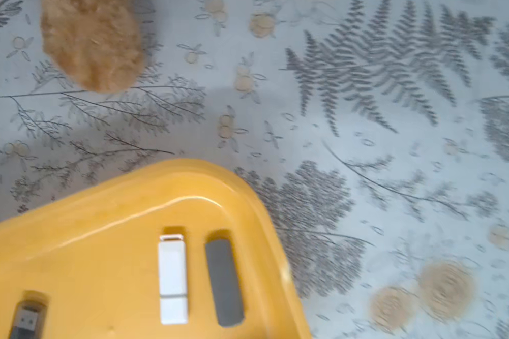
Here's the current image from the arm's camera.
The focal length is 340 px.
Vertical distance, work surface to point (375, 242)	0.000 meters
